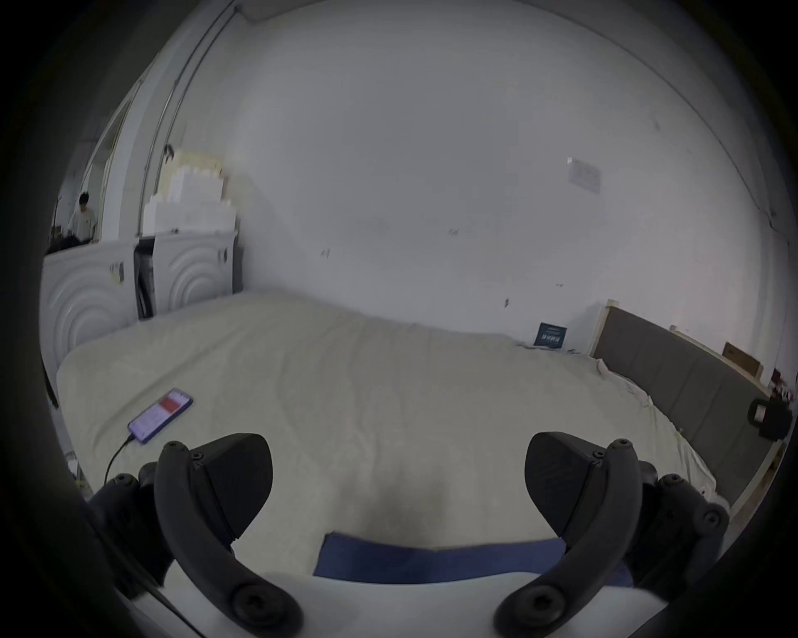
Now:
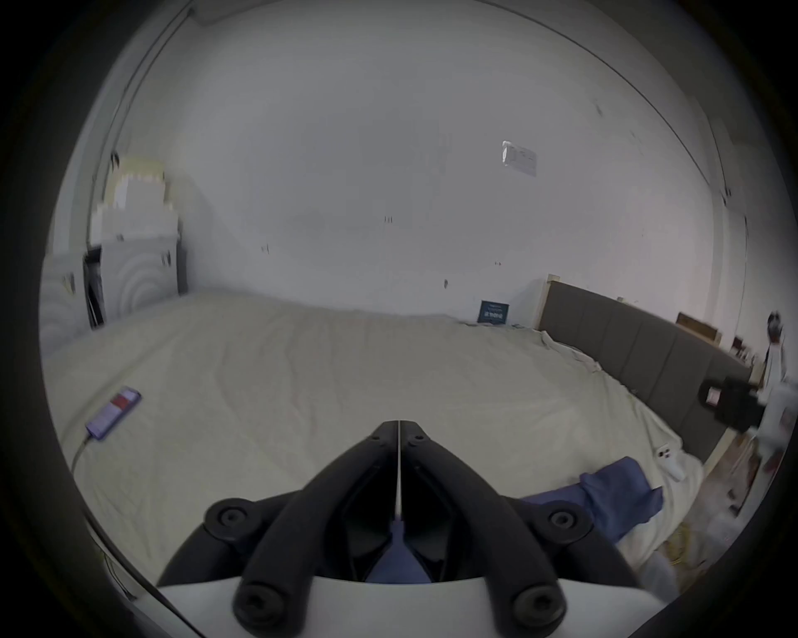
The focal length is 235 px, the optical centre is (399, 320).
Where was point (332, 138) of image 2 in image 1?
[395, 146]
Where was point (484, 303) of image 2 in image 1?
[542, 325]
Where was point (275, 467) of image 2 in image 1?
[339, 493]
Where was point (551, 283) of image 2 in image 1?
[610, 308]
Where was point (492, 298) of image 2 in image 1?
[551, 320]
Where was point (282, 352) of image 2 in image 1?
[344, 366]
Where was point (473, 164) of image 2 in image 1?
[538, 179]
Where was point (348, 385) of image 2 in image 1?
[413, 409]
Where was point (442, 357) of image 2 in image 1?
[504, 383]
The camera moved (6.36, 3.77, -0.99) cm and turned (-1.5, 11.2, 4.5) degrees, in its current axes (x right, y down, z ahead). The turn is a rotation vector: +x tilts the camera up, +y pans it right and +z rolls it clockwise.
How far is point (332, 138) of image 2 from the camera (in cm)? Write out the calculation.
Same point in image 1: (395, 146)
Lens distortion: too large to triangulate
Depth by eye ≈ 94.0 cm
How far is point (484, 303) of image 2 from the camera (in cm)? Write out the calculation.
Same point in image 1: (542, 325)
Lens distortion: too large to triangulate
Depth by eye ≈ 124.6 cm
